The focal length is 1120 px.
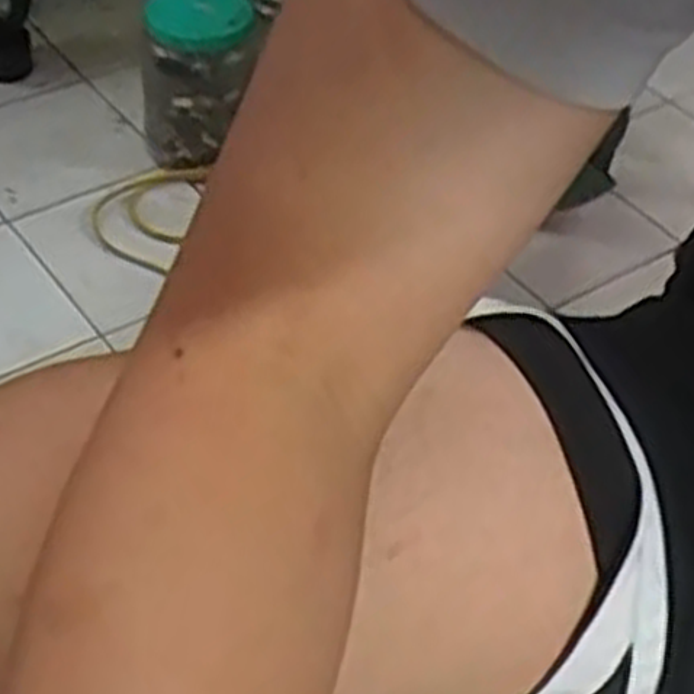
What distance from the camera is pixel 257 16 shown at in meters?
1.130

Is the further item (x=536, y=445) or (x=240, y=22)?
(x=240, y=22)

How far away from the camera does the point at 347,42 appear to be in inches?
9.28

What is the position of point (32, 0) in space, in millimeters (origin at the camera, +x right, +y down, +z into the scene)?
(-379, -417, 1345)

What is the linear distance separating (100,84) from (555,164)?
113.4 cm

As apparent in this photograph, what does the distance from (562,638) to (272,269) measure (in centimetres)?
20.6

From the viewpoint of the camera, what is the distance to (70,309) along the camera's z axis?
1057mm

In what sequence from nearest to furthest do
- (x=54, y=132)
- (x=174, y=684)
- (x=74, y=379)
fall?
(x=174, y=684) < (x=74, y=379) < (x=54, y=132)

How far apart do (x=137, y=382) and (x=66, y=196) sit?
94.5 cm

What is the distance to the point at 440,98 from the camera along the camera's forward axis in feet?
0.750

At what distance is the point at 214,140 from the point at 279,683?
97.1 centimetres

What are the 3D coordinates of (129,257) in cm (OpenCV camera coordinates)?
(-21.7, -8.9, 111.3)

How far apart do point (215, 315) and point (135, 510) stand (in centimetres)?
4.8

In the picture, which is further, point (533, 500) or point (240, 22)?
point (240, 22)

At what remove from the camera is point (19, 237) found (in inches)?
43.98

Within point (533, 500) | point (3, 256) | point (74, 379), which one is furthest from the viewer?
point (3, 256)

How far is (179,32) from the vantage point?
1148 millimetres

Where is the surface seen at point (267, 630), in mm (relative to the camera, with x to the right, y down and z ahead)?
(-18, 63, 247)

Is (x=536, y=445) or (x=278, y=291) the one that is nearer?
(x=278, y=291)

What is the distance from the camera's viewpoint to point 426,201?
240 mm

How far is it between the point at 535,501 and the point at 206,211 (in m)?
0.164

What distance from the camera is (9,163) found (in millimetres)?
1192

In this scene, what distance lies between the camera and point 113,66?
1328 mm
